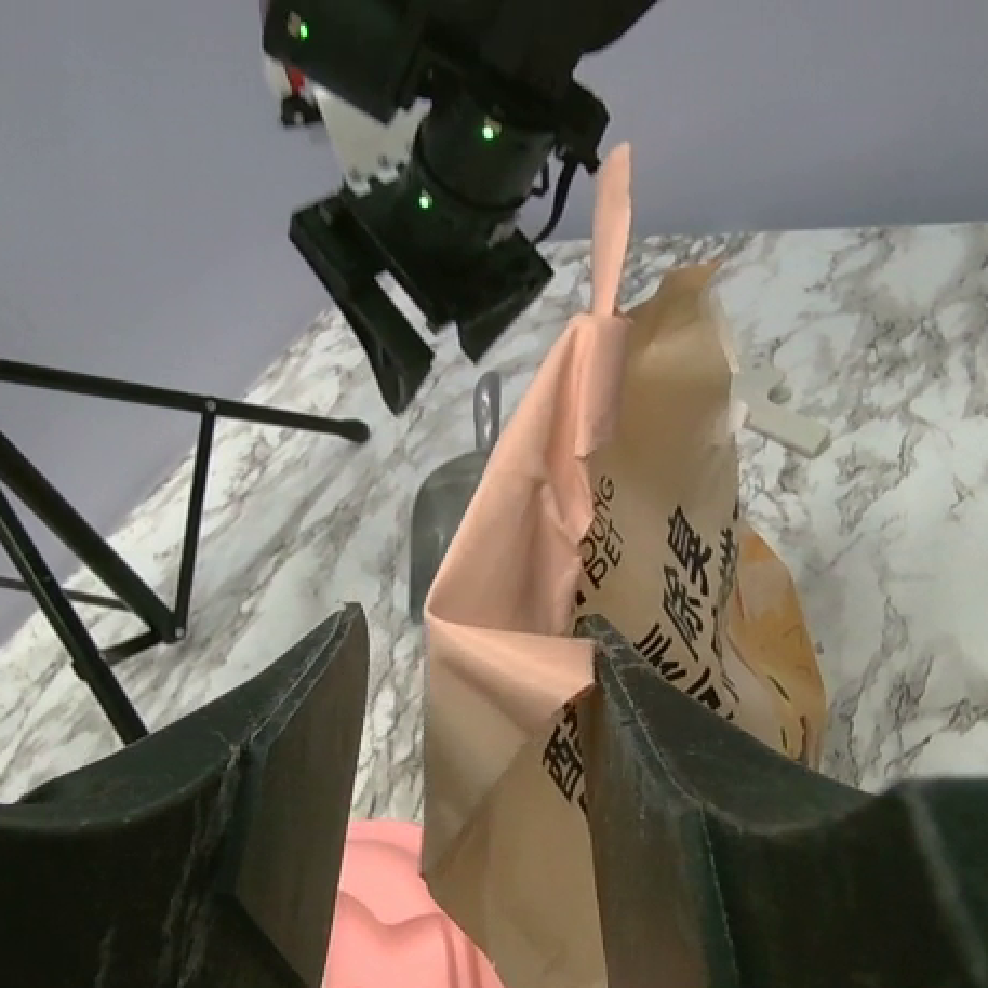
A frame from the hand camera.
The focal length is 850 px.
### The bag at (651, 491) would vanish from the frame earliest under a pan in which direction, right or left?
Left

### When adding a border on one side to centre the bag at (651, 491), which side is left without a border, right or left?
Left

